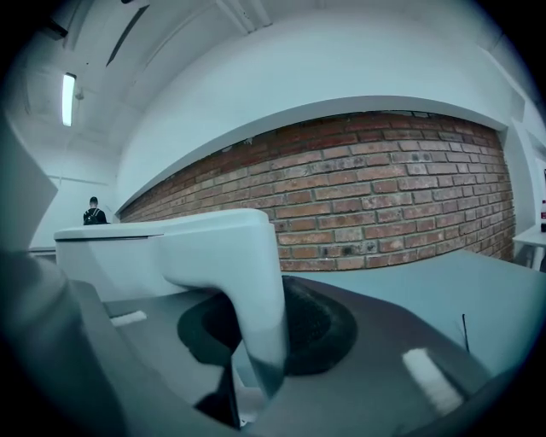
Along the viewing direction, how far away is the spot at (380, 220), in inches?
Maybe 16.6 inches.
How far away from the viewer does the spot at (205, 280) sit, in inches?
It's 2.5 inches away.
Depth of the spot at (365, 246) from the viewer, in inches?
Close to 17.3 inches.
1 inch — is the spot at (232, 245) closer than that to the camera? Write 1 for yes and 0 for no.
0
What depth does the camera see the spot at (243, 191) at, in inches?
Depth: 25.4 inches.
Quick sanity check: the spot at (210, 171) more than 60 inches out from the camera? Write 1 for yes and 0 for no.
0
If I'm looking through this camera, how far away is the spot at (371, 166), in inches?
Somewhere near 17.3 inches.
